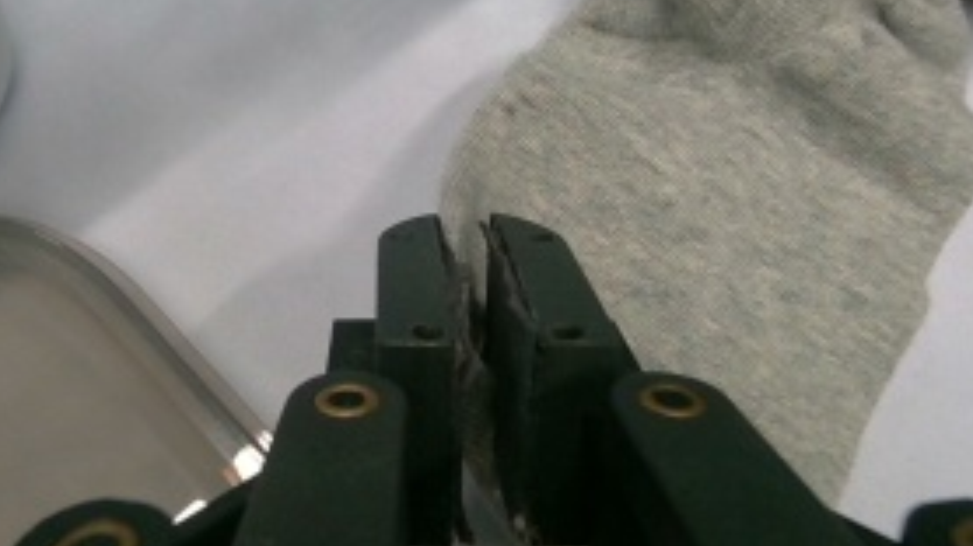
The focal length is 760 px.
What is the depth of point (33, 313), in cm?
12.0
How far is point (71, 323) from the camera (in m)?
0.12
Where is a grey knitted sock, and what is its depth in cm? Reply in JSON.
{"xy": [733, 131], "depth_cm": 12.5}
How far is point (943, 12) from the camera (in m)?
0.13
